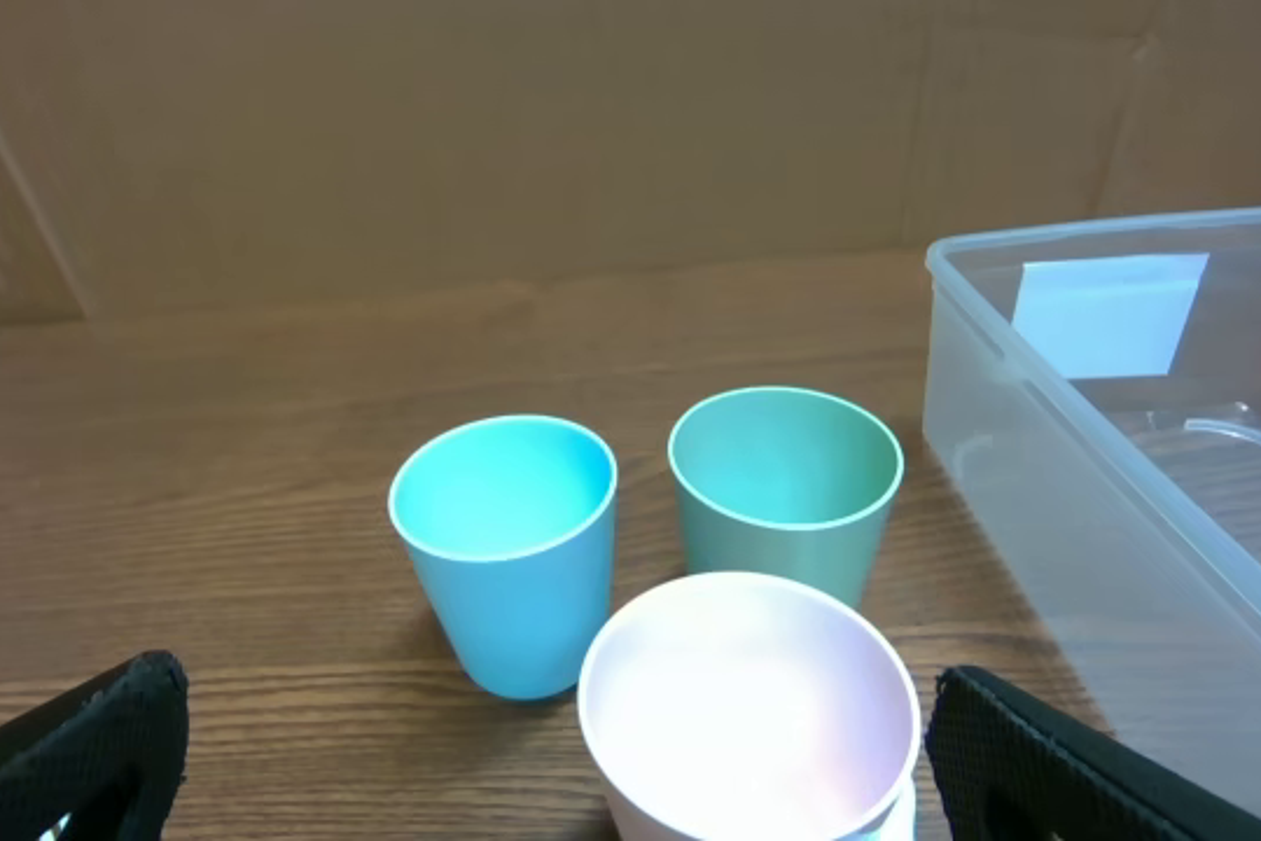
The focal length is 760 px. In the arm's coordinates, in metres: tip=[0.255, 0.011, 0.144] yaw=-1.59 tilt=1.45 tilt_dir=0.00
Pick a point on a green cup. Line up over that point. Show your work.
Green cup: at (788, 463)
Going straight down, the gripper lands: below the image
Error right in the image ≈ 0.077 m
Error up in the image ≈ 0.177 m
Image right, in the arm's axes = (cos(yaw), sin(yaw)) = (cos(-1.59), sin(-1.59)) = (-0.019, -1.000)
Image up, in the arm's axes = (-sin(yaw), cos(yaw)) = (1.000, -0.019)
Move = error right · image right + error up · image up = 0.077 · (-0.019, -1.000) + 0.177 · (1.000, -0.019) = (0.176, -0.080) m
New position = tip + move = (0.255, 0.011) + (0.176, -0.080) = (0.431, -0.069) m
Distance to move = √(0.176² + (-0.080)²) = 0.193 m
Lined up before moving (within 0.02 m)? 0.193 ≥ 0.02, so no
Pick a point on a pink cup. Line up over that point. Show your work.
Pink cup: at (746, 690)
Going straight down, the gripper lands: below the image
Error right in the image ≈ 0.042 m
Error up in the image ≈ 0.080 m
Image right, in the arm's axes = (cos(yaw), sin(yaw)) = (cos(-1.59), sin(-1.59)) = (-0.019, -1.000)
Image up, in the arm's axes = (-sin(yaw), cos(yaw)) = (1.000, -0.019)
Move = error right · image right + error up · image up = 0.042 · (-0.019, -1.000) + 0.080 · (1.000, -0.019) = (0.079, -0.044) m
New position = tip + move = (0.255, 0.011) + (0.079, -0.044) = (0.334, -0.033) m
Distance to move = √(0.079² + (-0.044)²) = 0.090 m
Lined up before moving (within 0.02 m)? 0.090 ≥ 0.02, so no
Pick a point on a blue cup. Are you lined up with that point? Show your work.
Blue cup: at (503, 489)
Going straight down, the gripper lands: below the image
Error right in the image ≈ -0.033 m
Error up in the image ≈ 0.167 m
Image right, in the arm's axes = (cos(yaw), sin(yaw)) = (cos(-1.59), sin(-1.59)) = (-0.019, -1.000)
Image up, in the arm's axes = (-sin(yaw), cos(yaw)) = (1.000, -0.019)
Move = error right · image right + error up · image up = -0.033 · (-0.019, -1.000) + 0.167 · (1.000, -0.019) = (0.168, 0.030) m
New position = tip + move = (0.255, 0.011) + (0.168, 0.030) = (0.423, 0.041) m
Distance to move = √(0.168² + 0.030²) = 0.171 m
Lined up (within 0.02 m)? 0.171 ≥ 0.02, so no
